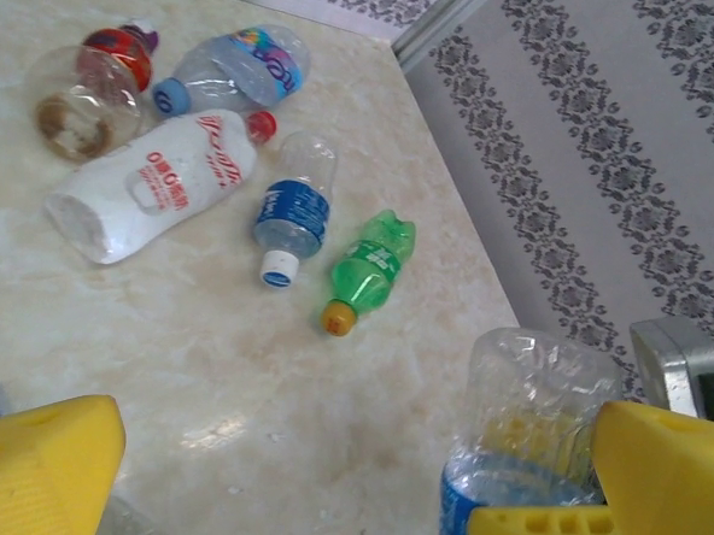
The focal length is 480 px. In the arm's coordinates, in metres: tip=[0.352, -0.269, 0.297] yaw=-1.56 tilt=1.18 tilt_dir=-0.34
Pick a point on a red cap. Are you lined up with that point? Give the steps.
Red cap: pixel (261, 124)
Going straight down, the gripper lands at: (41, 513)
Gap right in the image ≈ 0.073 m
Gap up in the image ≈ 0.348 m
Image right, in the arm's axes = (cos(yaw), sin(yaw)) = (cos(-1.56), sin(-1.56)) = (0.011, -1.000)
Image up, in the arm's axes = (-sin(yaw), cos(yaw)) = (1.000, 0.011)
Move = gap right * image right + gap up * image up = 0.073 * (0.011, -1.000) + 0.348 * (1.000, 0.011) = (0.349, -0.069) m
New position = tip + move = (0.352, -0.269) + (0.349, -0.069) = (0.701, -0.338) m
Distance to move = sqrt(0.349^2 + (-0.069)^2) = 0.356 m
Lined up (within 0.02 m)? 0.356 >= 0.02, so no
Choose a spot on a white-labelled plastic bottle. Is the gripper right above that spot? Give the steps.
White-labelled plastic bottle: pixel (135, 192)
Going straight down, the gripper lands at: (41, 513)
Gap right in the image ≈ -0.018 m, after correcting for the viewing angle (in raw pixels, the point is right of the landing spot)
Gap up in the image ≈ 0.197 m
Image right, in the arm's axes = (cos(yaw), sin(yaw)) = (cos(-1.56), sin(-1.56)) = (0.011, -1.000)
Image up, in the arm's axes = (-sin(yaw), cos(yaw)) = (1.000, 0.011)
Move = gap right * image right + gap up * image up = -0.018 * (0.011, -1.000) + 0.197 * (1.000, 0.011) = (0.197, 0.020) m
New position = tip + move = (0.352, -0.269) + (0.197, 0.020) = (0.549, -0.249) m
Distance to move = sqrt(0.197^2 + 0.020^2) = 0.198 m
Lined up (within 0.02 m)? 0.198 >= 0.02, so no
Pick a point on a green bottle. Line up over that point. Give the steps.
Green bottle: pixel (368, 269)
Going straight down, the gripper lands at: (41, 513)
Gap right in the image ≈ 0.194 m
Gap up in the image ≈ 0.215 m
Image right, in the arm's axes = (cos(yaw), sin(yaw)) = (cos(-1.56), sin(-1.56)) = (0.011, -1.000)
Image up, in the arm's axes = (-sin(yaw), cos(yaw)) = (1.000, 0.011)
Move = gap right * image right + gap up * image up = 0.194 * (0.011, -1.000) + 0.215 * (1.000, 0.011) = (0.217, -0.192) m
New position = tip + move = (0.352, -0.269) + (0.217, -0.192) = (0.569, -0.461) m
Distance to move = sqrt(0.217^2 + (-0.192)^2) = 0.290 m
Already lined up (within 0.02 m)? 0.290 >= 0.02, so no
